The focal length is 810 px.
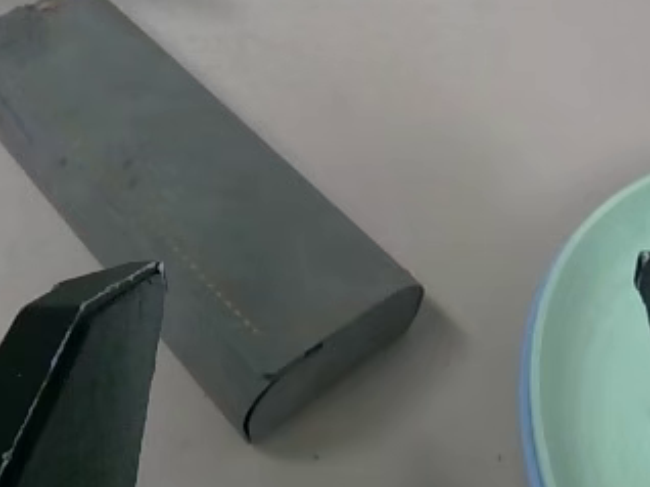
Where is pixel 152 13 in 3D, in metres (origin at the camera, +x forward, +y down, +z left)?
(0.299, -0.087, 0.065)

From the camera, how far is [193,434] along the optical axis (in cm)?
20.0

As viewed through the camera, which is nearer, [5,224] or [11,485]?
[11,485]

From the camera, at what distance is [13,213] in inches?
9.31

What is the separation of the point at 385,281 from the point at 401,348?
31mm

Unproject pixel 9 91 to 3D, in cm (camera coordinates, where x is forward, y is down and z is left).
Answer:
(22.9, -4.4, 9.1)

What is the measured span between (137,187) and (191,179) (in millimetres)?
14

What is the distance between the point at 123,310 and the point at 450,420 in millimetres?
135

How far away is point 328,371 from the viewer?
199 mm

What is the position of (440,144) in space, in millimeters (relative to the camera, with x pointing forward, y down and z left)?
(267, -33, -38)

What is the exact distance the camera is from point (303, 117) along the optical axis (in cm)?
27.0

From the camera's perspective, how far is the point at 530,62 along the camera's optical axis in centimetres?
30.1

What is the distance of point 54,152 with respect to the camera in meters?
0.219

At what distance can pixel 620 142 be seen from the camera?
278mm

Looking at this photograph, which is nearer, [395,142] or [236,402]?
[236,402]

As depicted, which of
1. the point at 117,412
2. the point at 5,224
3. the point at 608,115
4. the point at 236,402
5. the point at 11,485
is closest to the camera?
the point at 11,485

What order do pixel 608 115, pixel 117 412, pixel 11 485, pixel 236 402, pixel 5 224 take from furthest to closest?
pixel 608 115 → pixel 5 224 → pixel 236 402 → pixel 117 412 → pixel 11 485

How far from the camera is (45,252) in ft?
0.749

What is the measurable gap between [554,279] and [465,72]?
0.385 ft

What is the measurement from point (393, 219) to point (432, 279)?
0.93 inches

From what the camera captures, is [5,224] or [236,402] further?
[5,224]

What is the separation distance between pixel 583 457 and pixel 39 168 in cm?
16.3

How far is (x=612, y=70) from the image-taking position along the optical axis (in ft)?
0.991
